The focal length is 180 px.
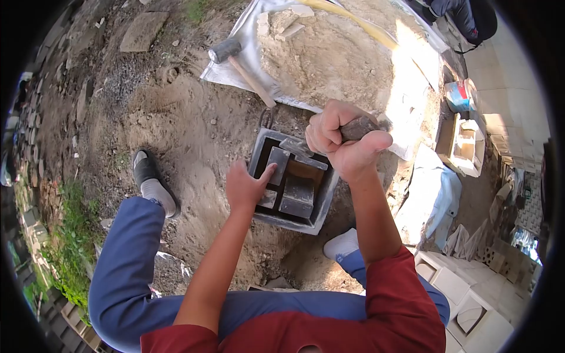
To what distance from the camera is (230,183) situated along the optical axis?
45.7 centimetres

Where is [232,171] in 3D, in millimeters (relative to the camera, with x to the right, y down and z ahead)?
(-120, -30, 463)

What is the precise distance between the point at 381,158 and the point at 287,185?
15.85 inches

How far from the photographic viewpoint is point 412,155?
0.640m

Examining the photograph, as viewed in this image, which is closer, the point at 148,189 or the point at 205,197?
the point at 148,189

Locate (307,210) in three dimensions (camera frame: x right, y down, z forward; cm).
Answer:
(7.8, 7.5, 49.2)

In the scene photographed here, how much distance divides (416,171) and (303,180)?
1.837 feet

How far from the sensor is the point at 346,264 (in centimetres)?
52.3

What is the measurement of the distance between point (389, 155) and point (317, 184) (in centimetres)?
34.6

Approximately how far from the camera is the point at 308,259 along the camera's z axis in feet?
2.199

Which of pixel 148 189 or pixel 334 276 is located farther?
pixel 334 276

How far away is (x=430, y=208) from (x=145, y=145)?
4.284 ft

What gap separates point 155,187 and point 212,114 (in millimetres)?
307

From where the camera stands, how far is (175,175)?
0.570m

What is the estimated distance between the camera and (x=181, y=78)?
1.605 feet

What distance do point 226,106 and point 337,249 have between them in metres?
0.610

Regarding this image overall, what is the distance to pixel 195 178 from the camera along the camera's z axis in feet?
1.902

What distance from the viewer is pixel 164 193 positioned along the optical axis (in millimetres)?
509

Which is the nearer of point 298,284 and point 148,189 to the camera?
point 148,189

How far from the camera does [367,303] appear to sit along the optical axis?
0.801 feet

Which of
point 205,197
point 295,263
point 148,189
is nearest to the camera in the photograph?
point 148,189

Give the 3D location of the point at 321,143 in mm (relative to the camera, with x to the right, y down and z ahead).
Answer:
(47, -43, 190)

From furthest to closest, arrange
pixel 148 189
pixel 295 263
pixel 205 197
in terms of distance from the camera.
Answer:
pixel 295 263 > pixel 205 197 > pixel 148 189
